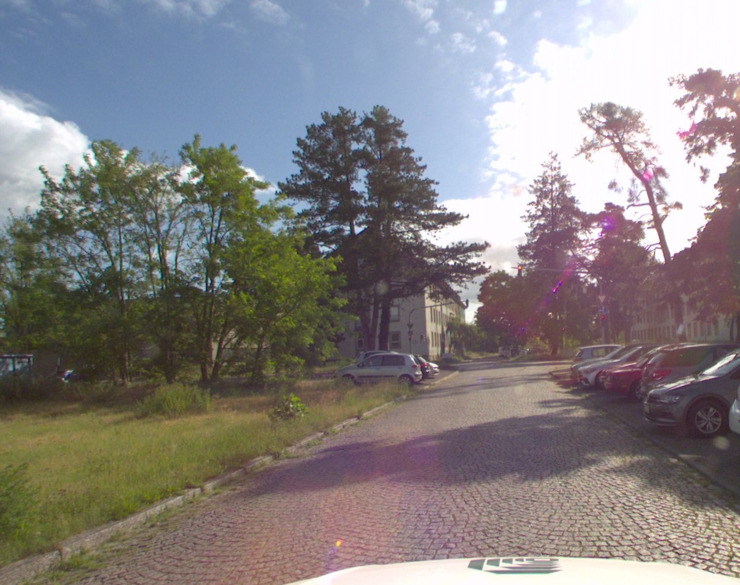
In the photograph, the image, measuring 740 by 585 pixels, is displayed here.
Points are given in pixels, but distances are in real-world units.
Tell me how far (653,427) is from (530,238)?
62.6 meters

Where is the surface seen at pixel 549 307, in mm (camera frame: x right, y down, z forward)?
(21213, 1595, 62646)

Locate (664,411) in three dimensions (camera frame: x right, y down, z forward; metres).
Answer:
(4.87, 1.92, 8.25)

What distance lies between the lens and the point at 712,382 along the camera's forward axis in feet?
25.5

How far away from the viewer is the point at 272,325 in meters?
24.2

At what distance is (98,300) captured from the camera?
22237 mm

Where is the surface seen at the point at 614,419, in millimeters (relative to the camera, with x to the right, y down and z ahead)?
(5086, 2568, 10581)

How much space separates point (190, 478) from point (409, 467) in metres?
2.62

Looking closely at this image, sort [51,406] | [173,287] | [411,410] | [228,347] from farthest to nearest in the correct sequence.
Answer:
1. [228,347]
2. [173,287]
3. [51,406]
4. [411,410]

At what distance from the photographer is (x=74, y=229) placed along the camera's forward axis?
24.6 metres

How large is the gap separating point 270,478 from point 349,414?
644 centimetres

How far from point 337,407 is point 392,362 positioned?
9.79m

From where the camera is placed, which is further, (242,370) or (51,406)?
(242,370)

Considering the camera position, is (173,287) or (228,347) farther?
(228,347)

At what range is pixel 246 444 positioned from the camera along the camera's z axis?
9.40 meters

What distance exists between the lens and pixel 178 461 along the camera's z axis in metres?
8.12

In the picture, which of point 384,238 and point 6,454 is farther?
point 384,238

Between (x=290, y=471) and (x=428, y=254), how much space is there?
3519 centimetres

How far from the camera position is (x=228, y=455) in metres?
8.55

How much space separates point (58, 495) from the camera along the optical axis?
21.2ft

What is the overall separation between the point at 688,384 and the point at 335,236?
38252mm

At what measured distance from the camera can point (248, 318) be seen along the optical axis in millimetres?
22487

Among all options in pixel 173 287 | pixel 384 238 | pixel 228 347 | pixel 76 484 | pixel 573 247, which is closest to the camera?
pixel 76 484
